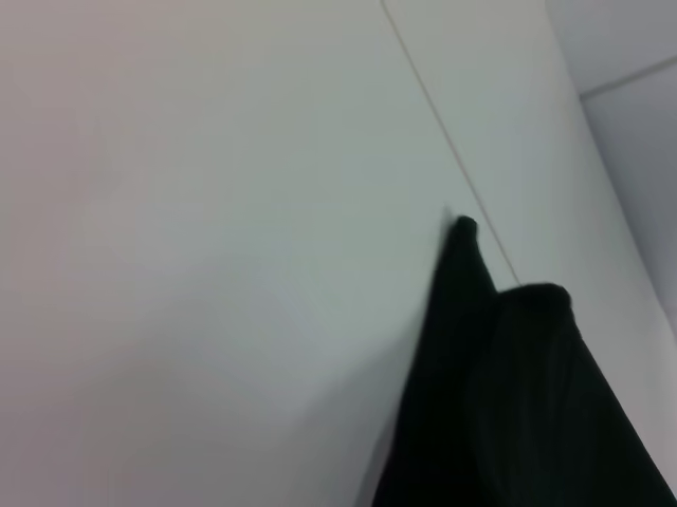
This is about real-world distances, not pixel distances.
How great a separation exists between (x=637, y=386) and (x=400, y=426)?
50.9cm

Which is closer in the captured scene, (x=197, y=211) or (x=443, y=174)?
(x=197, y=211)

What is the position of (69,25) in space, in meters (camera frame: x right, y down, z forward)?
(-0.062, -0.055, 0.153)

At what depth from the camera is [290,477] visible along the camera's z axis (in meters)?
0.176

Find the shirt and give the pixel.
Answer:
[496,401]

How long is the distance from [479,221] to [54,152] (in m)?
0.285

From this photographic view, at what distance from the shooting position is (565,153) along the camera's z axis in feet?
2.231

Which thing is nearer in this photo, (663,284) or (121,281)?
(121,281)

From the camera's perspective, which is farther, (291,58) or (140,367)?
(291,58)

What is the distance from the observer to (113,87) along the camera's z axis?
0.160 meters

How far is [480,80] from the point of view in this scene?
1.543 feet

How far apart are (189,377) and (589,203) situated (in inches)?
25.92

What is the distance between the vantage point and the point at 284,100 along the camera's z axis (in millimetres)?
229

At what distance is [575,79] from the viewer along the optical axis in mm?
871

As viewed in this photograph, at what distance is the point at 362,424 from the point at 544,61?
0.631 meters

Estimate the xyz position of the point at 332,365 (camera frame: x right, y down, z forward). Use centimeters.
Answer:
(0.0, 3.5, 20.8)

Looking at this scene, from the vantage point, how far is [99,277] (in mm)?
140

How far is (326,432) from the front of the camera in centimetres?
19.5
